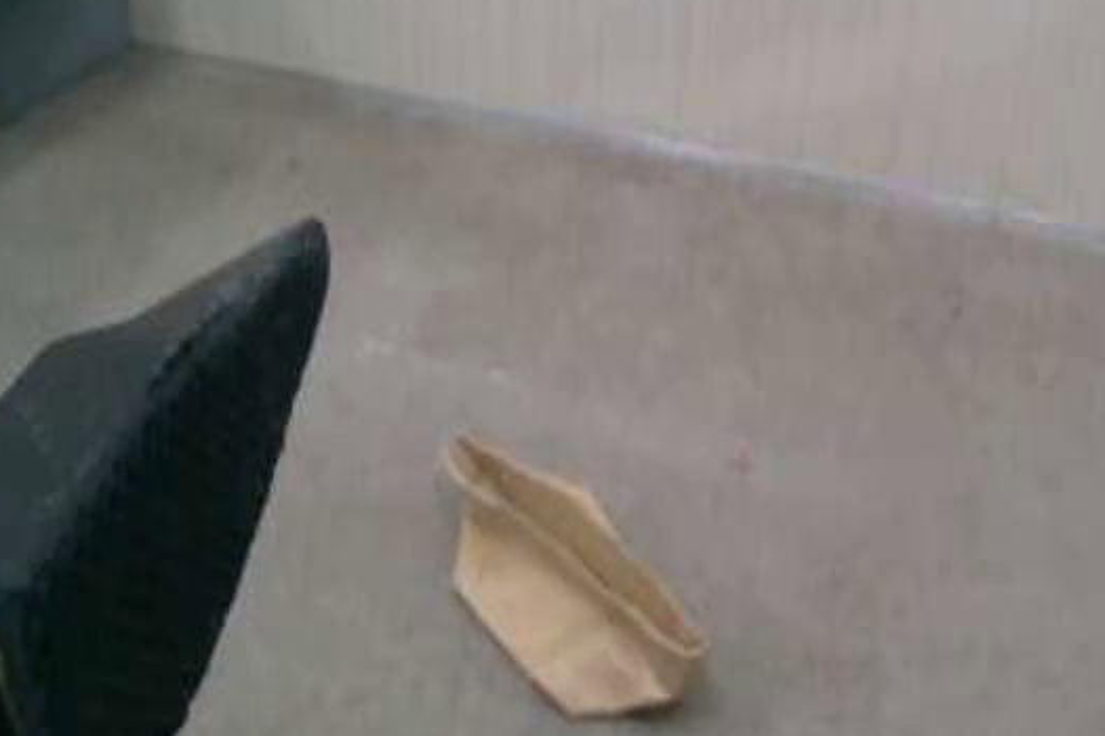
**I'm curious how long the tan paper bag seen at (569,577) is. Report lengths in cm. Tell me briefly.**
Looks like 20.4 cm.

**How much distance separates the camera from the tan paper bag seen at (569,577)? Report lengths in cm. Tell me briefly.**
Close to 60.8 cm.

